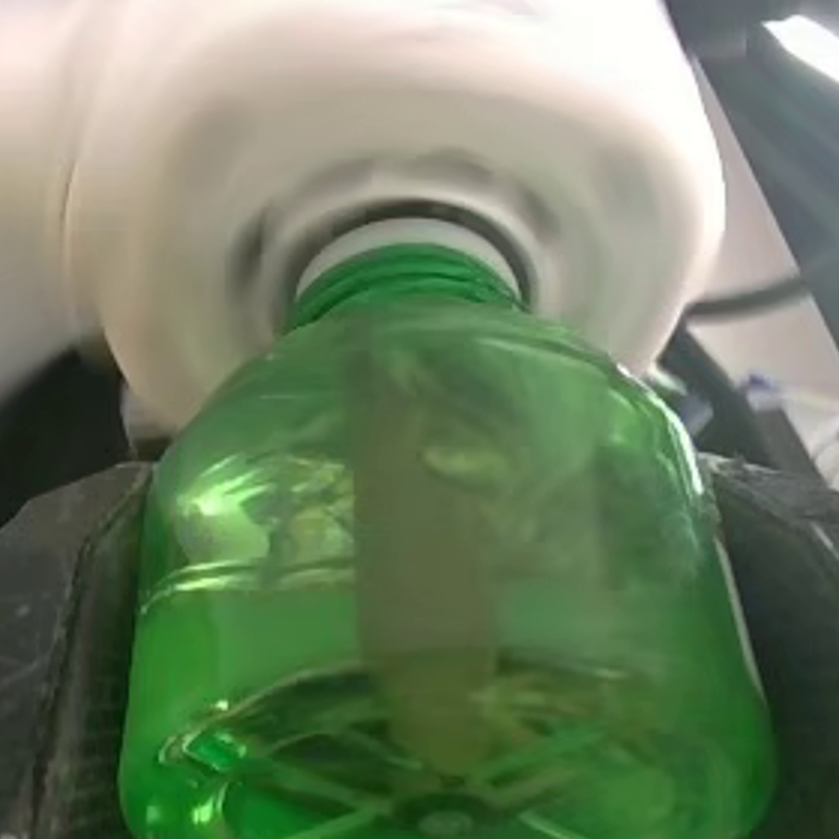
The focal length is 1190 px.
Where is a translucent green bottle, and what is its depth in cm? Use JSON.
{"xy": [450, 690], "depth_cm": 7.0}
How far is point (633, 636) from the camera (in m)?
0.07
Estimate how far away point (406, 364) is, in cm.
8.4
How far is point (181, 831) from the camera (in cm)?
7.7
